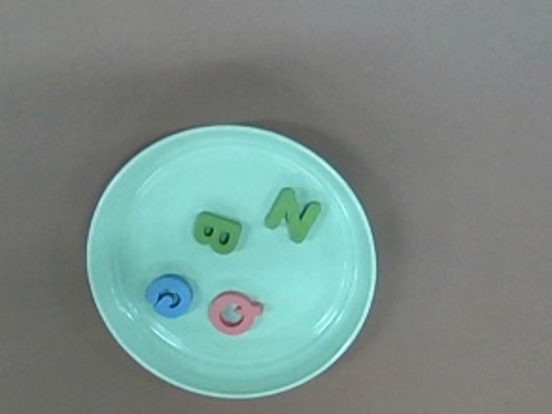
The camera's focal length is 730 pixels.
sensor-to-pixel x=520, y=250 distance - 51.1 centimetres
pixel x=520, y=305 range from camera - 52.1 centimetres
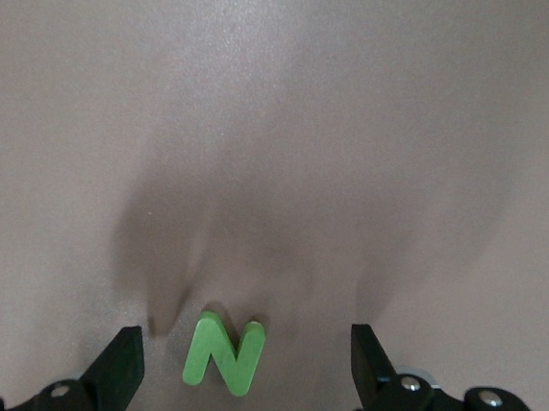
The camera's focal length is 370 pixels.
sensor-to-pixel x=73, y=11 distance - 13.8 centimetres
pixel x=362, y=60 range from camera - 14.7 centimetres
